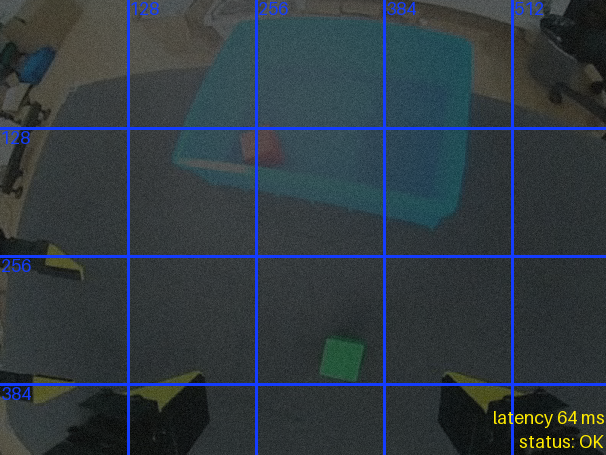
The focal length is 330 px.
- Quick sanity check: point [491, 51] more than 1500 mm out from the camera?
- Nope
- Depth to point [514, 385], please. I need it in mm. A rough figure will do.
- Roughly 209 mm from the viewpoint.
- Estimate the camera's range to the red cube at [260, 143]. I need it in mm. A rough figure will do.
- The red cube at [260, 143] sits about 280 mm away.
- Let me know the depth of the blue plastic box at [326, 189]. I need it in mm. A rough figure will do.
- Maybe 217 mm.
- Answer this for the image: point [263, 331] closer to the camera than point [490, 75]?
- Yep
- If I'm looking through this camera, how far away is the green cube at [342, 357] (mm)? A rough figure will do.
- Close to 226 mm.
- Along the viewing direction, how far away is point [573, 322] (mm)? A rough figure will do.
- Maybe 207 mm.
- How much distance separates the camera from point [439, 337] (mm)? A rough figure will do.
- The camera is 237 mm from point [439, 337].
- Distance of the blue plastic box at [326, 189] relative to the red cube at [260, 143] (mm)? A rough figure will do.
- It's about 97 mm.
